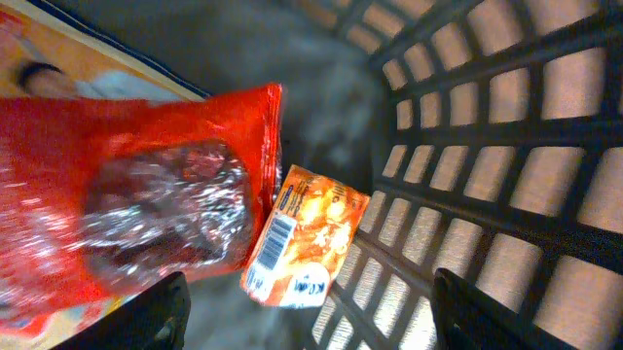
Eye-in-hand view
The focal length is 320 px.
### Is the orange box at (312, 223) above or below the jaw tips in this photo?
above

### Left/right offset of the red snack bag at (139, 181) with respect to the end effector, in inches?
left 3.0in

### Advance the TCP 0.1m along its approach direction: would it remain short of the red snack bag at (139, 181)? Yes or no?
no

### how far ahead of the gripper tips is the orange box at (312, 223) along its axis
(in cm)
6.6cm

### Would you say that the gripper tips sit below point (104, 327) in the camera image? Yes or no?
no

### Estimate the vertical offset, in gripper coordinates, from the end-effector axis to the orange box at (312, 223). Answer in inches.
down 0.9in

